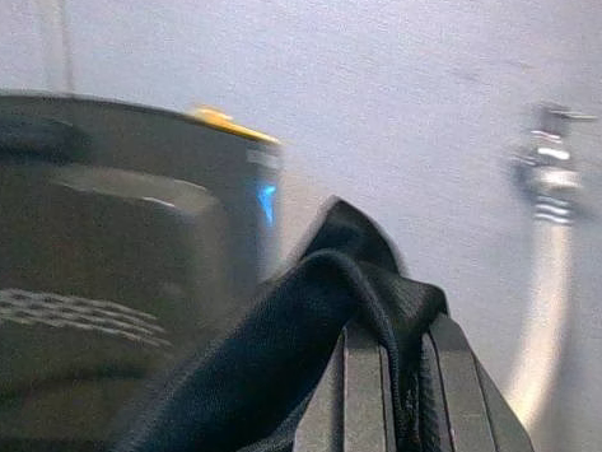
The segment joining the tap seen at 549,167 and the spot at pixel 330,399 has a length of 52 cm.
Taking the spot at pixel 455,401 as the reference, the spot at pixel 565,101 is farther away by 46 cm.
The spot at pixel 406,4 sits 57 cm from the camera.
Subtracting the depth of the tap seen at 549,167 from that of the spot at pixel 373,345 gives -44 cm.
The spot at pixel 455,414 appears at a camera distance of 7 cm.
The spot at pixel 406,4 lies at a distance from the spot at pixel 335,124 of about 15 cm.
